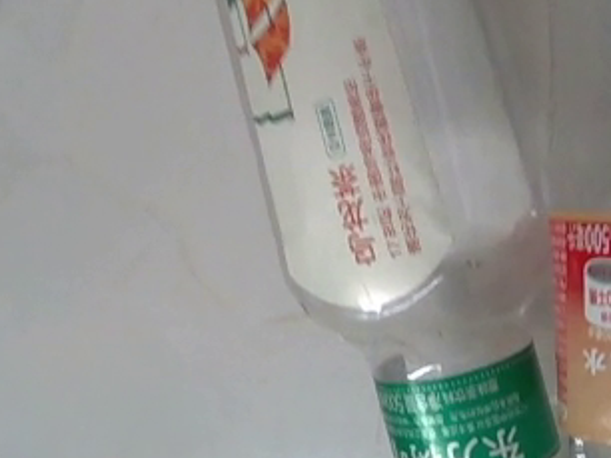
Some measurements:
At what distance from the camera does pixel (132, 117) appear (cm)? ~28.5 centimeters
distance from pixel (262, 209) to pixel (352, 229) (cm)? ~9.2 centimeters
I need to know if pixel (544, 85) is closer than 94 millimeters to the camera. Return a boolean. false
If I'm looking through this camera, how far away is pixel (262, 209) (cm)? ~25.9 centimeters
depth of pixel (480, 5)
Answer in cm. ~21.4 centimeters
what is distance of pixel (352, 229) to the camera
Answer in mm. ~170 millimeters
